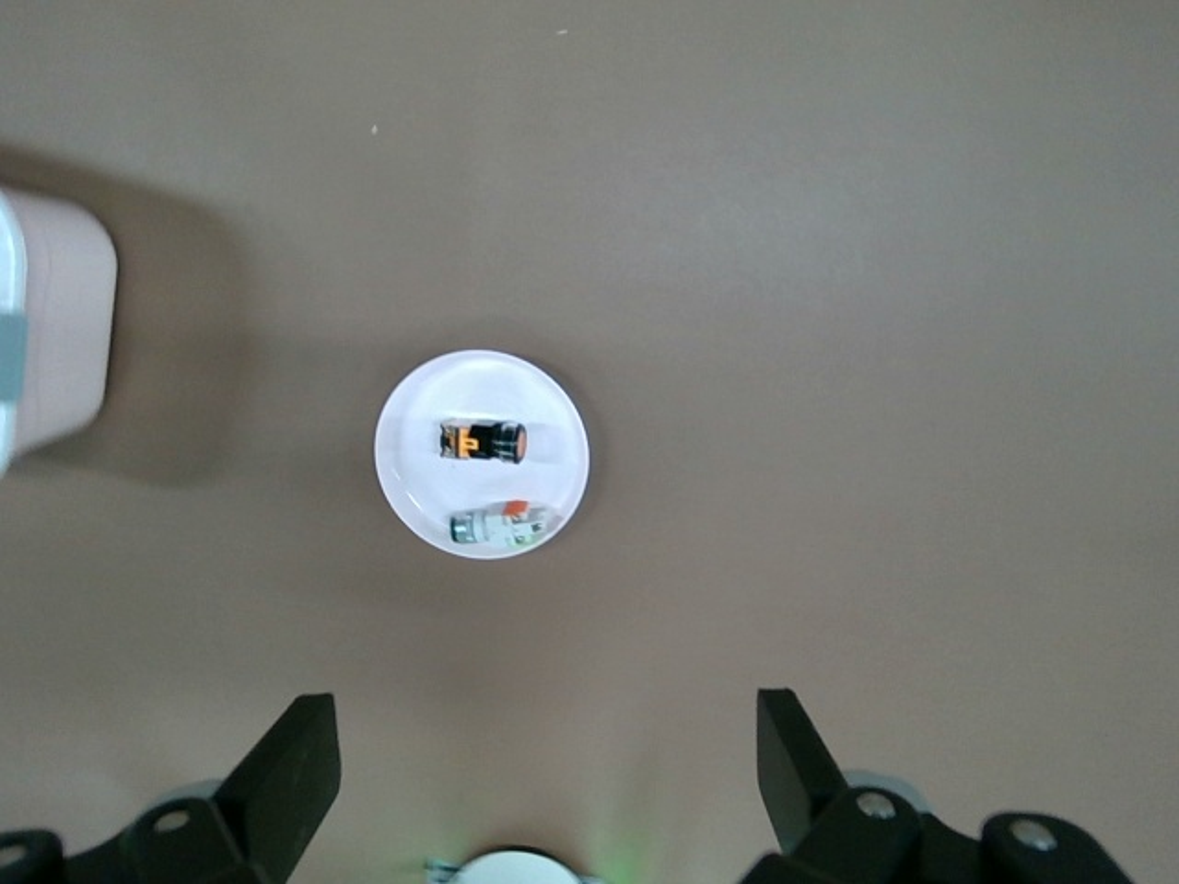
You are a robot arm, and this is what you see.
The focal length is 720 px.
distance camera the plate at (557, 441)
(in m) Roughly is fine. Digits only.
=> 0.62
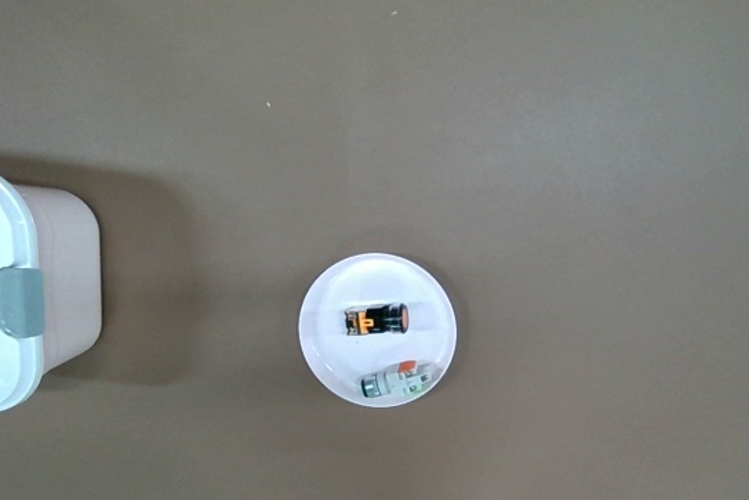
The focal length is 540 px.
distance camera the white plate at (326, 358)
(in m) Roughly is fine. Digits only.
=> 0.64
